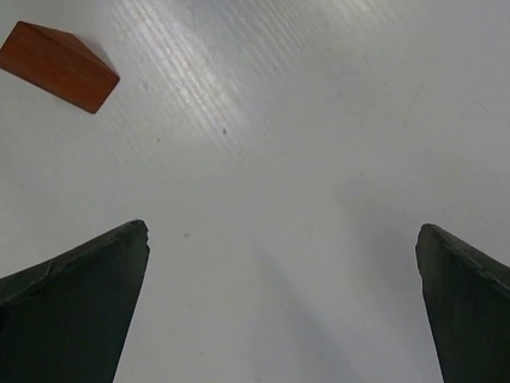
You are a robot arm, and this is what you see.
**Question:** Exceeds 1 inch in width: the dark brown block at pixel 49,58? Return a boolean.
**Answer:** true

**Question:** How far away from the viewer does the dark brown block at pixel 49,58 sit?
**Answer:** Maybe 25.8 centimetres.

